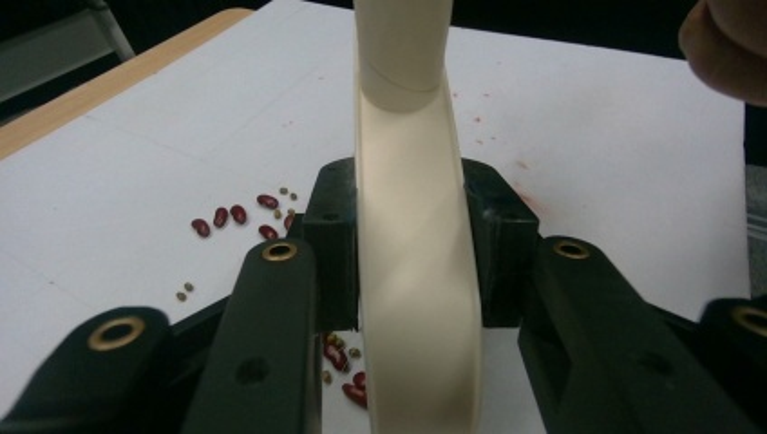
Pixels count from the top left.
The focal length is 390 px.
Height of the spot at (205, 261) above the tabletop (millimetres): 0
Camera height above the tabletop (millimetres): 184
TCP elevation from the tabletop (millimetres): 107
